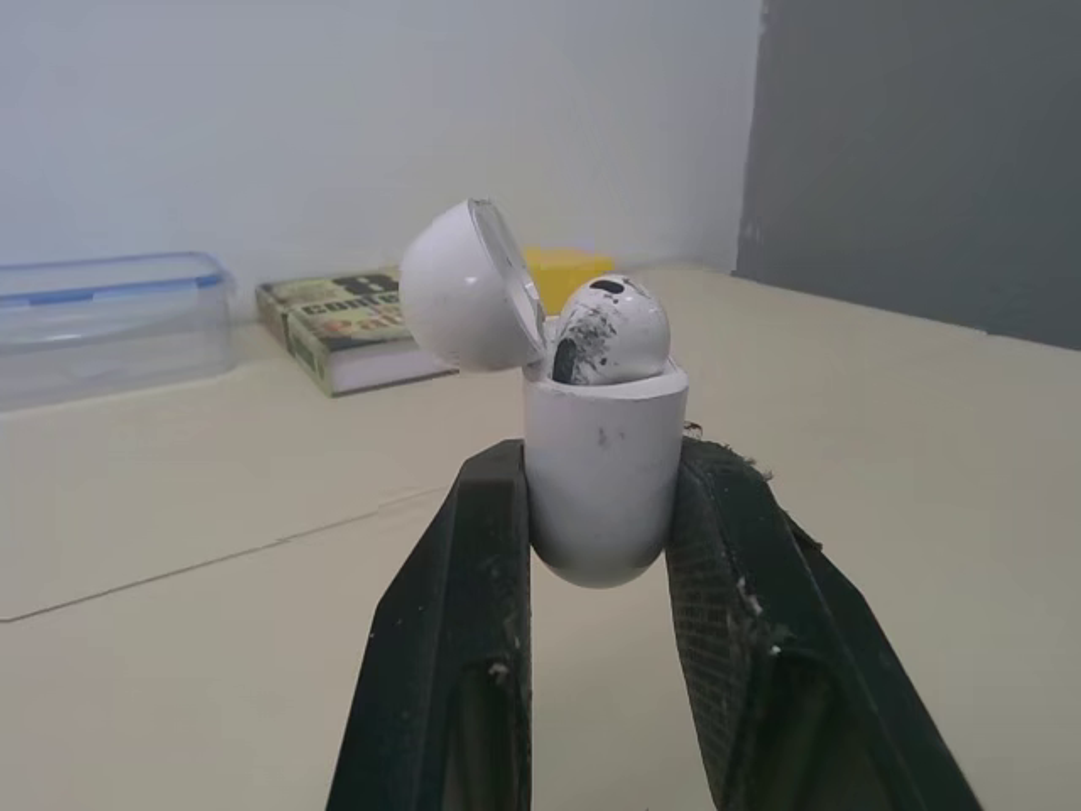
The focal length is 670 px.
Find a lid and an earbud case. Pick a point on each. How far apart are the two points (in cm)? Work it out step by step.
Lid: pixel (460, 288), depth ≈ 7.2 cm
Earbud case: pixel (603, 465), depth ≈ 7.7 cm
Offset across the image ≈ 2.5 cm
Depth offset = 7.7 − 7.2 = 0.5 cm
Total distance = √(offset across the image² + depth offset²) = √(2.5² + 0.5²) = 2.5 cm
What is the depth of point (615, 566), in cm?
8.3
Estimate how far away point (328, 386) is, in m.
0.434
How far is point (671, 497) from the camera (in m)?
0.083
